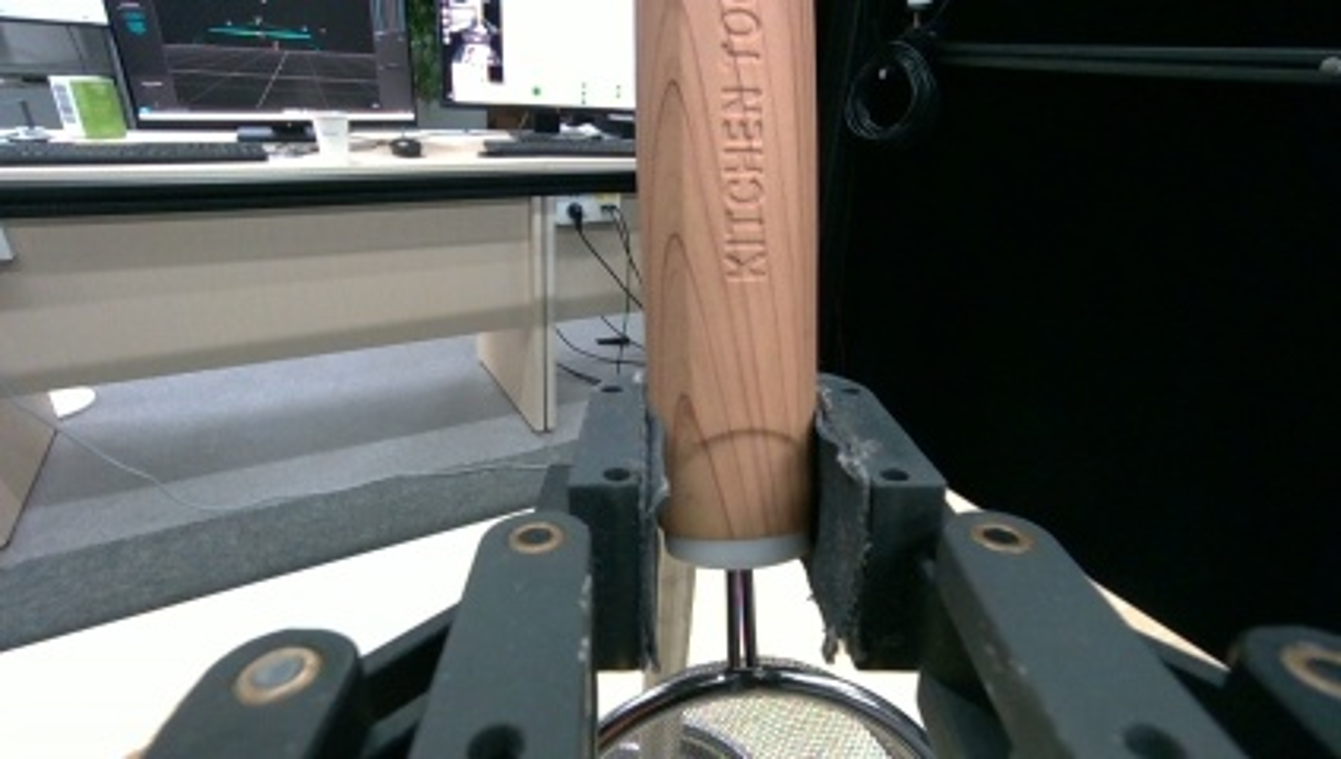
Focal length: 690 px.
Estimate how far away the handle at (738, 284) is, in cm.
10.3
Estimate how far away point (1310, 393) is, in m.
0.90
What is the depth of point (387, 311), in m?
1.58
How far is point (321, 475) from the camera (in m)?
1.71
